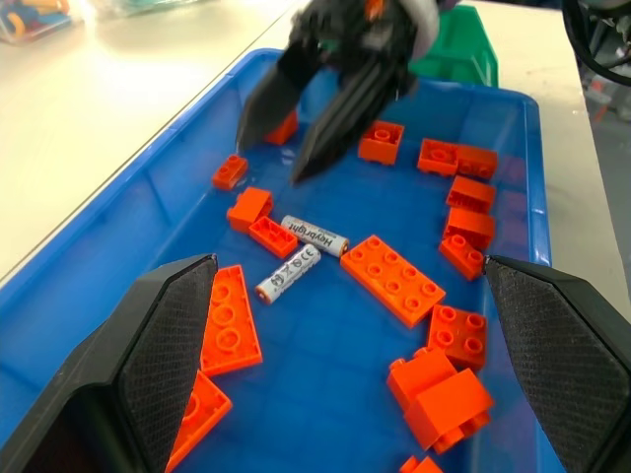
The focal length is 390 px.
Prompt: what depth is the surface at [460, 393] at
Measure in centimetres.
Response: ~16.9 cm

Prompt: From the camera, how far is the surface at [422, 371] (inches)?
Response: ~7.4 in

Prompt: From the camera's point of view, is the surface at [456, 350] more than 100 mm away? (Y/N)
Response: Y

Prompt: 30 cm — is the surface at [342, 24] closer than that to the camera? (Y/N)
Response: Y

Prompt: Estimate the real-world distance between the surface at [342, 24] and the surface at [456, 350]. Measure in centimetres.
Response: ~17.7 cm

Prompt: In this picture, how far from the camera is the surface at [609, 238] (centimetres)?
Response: ~27.9 cm

